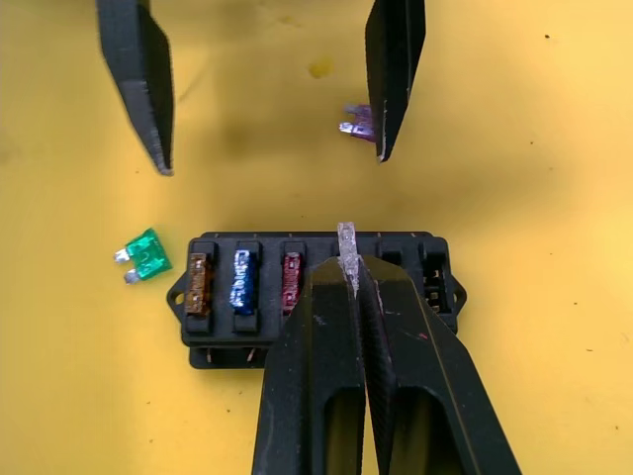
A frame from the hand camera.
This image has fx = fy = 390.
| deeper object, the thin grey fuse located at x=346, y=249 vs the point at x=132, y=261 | point at x=132, y=261 |
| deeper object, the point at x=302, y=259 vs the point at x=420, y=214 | point at x=420, y=214 |
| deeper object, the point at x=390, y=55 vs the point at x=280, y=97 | point at x=280, y=97 |
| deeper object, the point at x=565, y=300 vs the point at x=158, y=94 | point at x=565, y=300 |
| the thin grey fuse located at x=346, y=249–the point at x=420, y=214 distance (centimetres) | 6.5 |
